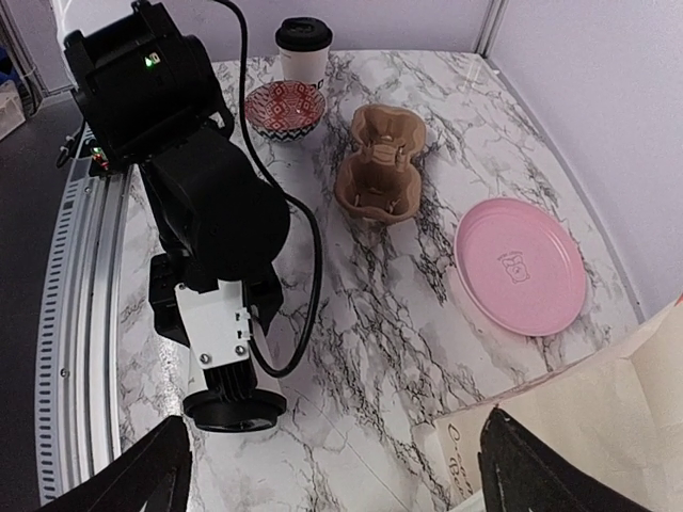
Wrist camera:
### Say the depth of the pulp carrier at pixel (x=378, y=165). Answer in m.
0.466 m

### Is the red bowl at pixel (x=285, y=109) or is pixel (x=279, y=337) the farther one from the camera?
The red bowl at pixel (x=285, y=109)

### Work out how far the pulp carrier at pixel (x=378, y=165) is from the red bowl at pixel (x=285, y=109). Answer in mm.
187 mm

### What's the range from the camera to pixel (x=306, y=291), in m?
0.414 m

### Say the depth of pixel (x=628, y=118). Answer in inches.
16.5 in

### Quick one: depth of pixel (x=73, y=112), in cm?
56.0 cm

